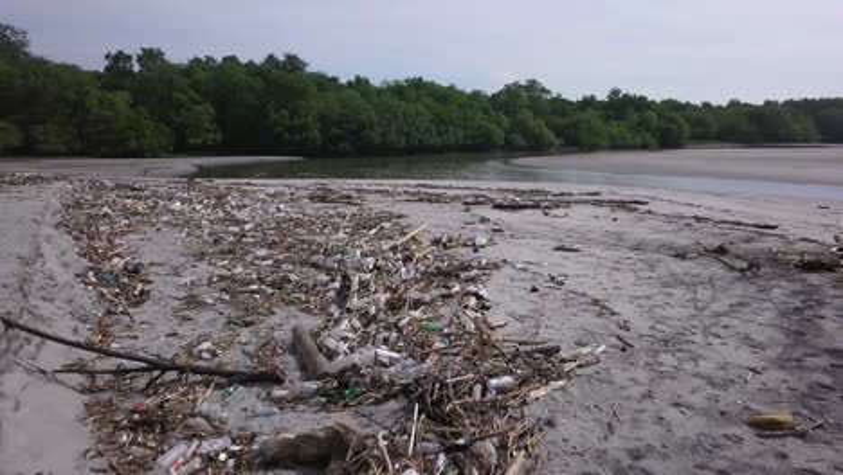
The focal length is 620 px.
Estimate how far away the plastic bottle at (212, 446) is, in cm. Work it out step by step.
Edge pixels: (198, 447), (231, 444)
True span: about 23.7 cm
Span in pixels = sqrt((231 - 198)^2 + (447 - 444)^2) = 33 px
Distance = focal length * true span / span in pixels = 620 * 23.7 / 33 = 445.3 cm
